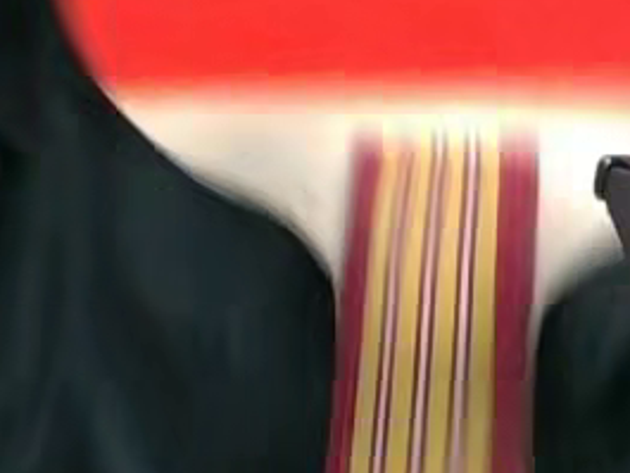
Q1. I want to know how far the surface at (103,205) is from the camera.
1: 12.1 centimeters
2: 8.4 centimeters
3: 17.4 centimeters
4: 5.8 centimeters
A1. 3

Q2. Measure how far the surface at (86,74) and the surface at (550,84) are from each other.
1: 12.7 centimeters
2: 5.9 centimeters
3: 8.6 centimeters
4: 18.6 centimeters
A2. 3

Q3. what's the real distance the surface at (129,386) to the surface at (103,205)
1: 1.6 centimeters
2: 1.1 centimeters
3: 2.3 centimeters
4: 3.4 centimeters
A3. 4

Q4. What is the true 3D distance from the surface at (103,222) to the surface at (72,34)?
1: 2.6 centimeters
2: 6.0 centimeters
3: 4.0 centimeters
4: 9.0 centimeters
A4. 3

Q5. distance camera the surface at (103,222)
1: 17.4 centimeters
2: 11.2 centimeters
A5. 1

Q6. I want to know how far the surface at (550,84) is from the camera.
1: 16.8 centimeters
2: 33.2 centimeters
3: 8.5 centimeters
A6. 1

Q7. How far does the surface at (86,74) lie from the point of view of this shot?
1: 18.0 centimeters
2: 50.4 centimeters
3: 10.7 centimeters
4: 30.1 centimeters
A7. 1

